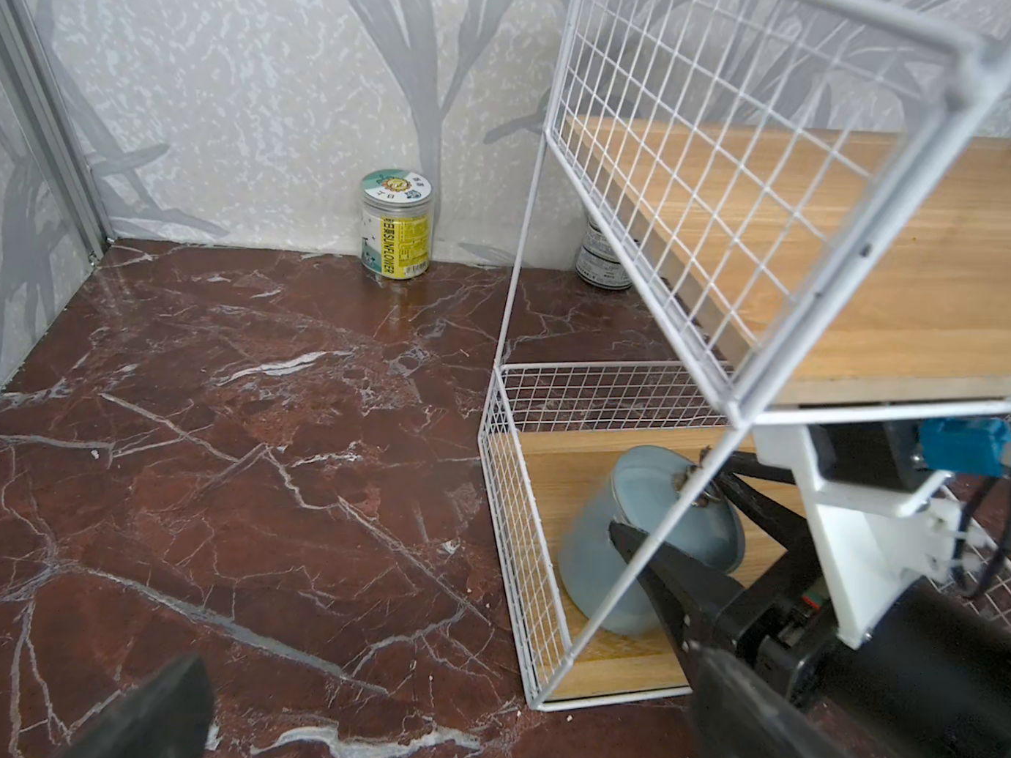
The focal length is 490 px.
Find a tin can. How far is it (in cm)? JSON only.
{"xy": [395, 193], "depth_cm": 52.1}
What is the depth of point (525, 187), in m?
0.59
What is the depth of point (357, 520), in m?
0.37
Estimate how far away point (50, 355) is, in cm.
43.8
